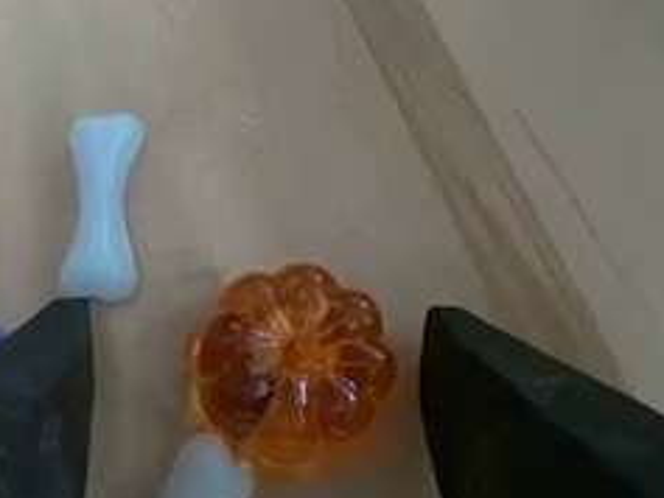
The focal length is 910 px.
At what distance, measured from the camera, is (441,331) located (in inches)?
4.07

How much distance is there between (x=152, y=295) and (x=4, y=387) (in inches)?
1.37

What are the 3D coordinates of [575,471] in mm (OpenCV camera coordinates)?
(19, 18, 78)

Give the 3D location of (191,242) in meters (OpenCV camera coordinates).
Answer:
(-0.018, -0.001, 0.116)

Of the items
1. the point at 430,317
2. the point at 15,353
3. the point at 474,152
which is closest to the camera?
the point at 15,353

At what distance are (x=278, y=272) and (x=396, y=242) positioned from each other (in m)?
0.018

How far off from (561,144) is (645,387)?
0.035 meters

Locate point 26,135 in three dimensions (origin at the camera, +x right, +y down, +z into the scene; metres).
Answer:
(-0.041, -0.015, 0.116)

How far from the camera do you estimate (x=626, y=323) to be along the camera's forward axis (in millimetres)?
125

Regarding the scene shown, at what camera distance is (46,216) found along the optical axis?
0.370 feet

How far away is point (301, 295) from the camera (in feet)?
0.360

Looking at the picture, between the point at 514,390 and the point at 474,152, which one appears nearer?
the point at 514,390

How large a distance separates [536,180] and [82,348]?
0.068 meters

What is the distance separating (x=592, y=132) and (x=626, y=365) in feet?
0.109

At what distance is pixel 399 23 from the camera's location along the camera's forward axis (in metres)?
0.135

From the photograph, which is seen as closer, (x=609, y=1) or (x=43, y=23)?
(x=43, y=23)

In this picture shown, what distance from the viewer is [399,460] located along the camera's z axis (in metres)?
0.112

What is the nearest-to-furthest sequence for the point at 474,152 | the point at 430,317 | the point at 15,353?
the point at 15,353
the point at 430,317
the point at 474,152

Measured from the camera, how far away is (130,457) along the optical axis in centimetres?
10.5

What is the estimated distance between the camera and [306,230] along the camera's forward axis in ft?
0.394

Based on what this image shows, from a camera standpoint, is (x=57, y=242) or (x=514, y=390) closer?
(x=514, y=390)

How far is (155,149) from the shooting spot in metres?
0.120
